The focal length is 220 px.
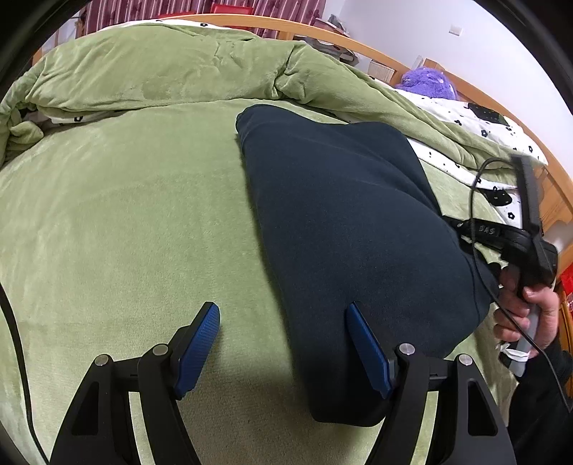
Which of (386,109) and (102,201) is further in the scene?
(386,109)

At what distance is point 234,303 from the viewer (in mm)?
154

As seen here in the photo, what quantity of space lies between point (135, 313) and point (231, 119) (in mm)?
336

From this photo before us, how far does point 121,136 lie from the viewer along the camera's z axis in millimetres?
257

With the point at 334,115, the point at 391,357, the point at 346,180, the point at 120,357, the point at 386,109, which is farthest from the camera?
the point at 334,115

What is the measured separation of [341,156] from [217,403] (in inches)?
8.81

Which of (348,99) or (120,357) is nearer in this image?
(120,357)

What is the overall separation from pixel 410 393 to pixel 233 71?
1.857 feet

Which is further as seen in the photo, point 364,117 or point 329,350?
point 364,117

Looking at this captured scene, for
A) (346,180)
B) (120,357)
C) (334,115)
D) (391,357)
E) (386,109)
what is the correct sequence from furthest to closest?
1. (334,115)
2. (386,109)
3. (346,180)
4. (120,357)
5. (391,357)

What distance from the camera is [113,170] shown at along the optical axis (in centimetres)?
20.9

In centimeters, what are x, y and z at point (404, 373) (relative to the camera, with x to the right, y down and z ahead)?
(4.3, 4.4, 6.1)

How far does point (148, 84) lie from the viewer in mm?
301

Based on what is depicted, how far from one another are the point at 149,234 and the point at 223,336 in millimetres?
111

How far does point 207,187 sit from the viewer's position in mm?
217

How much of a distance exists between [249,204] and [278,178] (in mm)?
50

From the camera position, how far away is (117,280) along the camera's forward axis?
140 mm

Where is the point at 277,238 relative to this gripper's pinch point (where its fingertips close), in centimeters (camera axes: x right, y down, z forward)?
(-0.4, -4.2, 2.6)

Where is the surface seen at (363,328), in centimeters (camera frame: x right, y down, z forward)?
(3.7, 3.7, 9.3)

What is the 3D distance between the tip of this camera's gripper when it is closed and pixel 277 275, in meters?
0.026

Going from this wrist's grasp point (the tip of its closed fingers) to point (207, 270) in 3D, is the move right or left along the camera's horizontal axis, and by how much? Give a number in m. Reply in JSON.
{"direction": "left", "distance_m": 0.058}

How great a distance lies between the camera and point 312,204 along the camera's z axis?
0.157 m

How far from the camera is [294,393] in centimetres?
12.4

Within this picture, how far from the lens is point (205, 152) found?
10.07 inches

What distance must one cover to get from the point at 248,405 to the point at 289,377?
0.033 metres

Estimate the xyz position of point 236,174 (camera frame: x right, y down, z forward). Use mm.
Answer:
(-53, -85, 239)

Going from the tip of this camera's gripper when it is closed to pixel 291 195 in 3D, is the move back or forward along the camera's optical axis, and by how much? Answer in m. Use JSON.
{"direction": "forward", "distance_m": 0.034}
